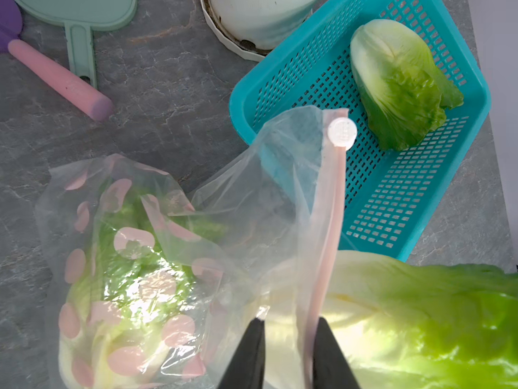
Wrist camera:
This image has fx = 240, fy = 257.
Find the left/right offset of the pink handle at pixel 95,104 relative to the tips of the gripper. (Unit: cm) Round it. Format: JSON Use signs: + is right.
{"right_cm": -19}
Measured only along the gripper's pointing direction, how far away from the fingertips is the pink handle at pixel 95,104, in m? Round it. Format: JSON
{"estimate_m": 0.19}
